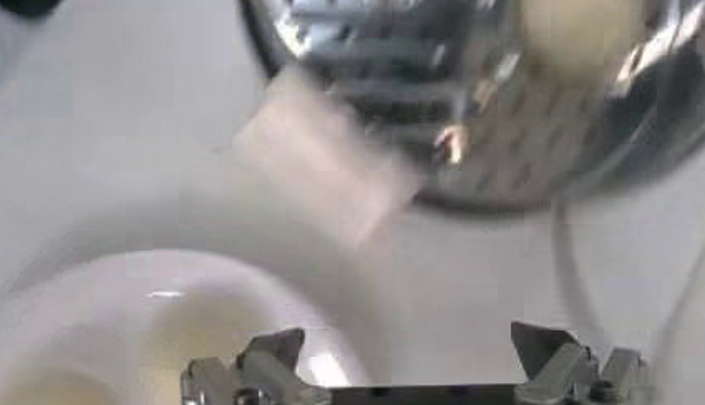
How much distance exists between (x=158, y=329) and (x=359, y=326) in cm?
15.4

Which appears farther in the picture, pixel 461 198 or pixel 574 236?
pixel 574 236

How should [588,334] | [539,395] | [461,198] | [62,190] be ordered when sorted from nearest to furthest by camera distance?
[539,395] < [461,198] < [62,190] < [588,334]

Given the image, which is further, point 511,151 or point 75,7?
point 75,7

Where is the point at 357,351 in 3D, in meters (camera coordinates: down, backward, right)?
(0.122, -0.447, 0.005)

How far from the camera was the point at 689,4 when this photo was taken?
12.49 inches

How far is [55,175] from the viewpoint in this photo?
0.43m

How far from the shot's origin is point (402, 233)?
462 millimetres

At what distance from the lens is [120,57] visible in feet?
1.46

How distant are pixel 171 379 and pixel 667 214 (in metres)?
0.46

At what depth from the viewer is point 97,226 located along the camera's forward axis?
430 mm

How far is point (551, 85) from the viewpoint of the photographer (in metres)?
0.33

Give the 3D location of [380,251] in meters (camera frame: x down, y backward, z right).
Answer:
(0.041, -0.458, 0.025)

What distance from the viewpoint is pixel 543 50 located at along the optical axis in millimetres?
333

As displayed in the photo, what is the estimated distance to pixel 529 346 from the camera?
20.6 cm

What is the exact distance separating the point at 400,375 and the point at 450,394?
0.30m

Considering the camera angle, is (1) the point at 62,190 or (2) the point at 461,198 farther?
(1) the point at 62,190

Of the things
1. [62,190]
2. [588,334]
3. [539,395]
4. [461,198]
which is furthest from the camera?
[588,334]

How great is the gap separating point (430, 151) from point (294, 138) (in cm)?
9.3

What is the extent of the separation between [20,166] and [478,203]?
0.34 m

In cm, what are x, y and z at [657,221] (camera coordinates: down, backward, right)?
(1.8, -49.5, 29.0)

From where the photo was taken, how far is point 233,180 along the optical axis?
1.469 ft

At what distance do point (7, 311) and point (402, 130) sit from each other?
0.30m
